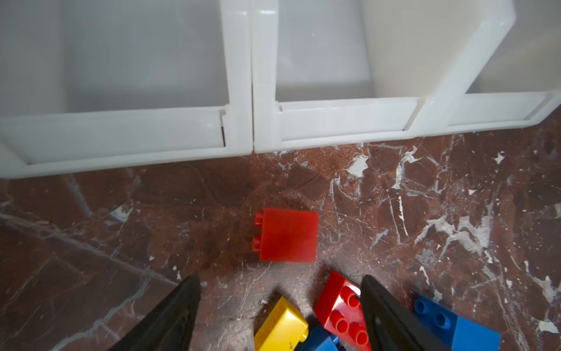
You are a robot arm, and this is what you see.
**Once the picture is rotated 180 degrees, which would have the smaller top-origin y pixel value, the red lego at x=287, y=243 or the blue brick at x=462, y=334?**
the blue brick

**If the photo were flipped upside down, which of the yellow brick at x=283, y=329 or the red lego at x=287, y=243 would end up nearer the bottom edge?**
the red lego

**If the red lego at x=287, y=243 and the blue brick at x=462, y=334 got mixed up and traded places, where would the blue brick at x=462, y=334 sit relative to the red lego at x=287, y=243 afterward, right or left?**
left

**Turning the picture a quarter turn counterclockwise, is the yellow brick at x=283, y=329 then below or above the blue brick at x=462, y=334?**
below

